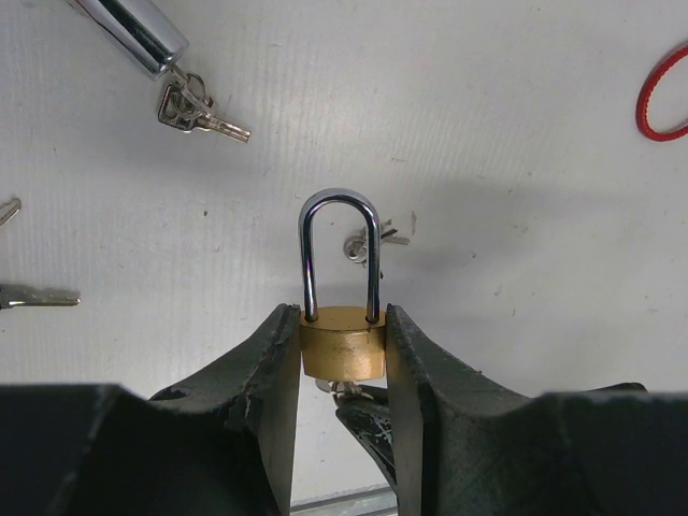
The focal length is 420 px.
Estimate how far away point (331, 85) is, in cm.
20.4
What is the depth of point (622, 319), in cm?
37.9
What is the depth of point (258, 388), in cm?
7.8
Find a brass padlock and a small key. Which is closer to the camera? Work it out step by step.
Brass padlock: at (342, 338), depth ≈ 14.5 cm
Small key: at (177, 113), depth ≈ 18.2 cm
Compare the depths: 14.5 < 18.2
Answer: brass padlock
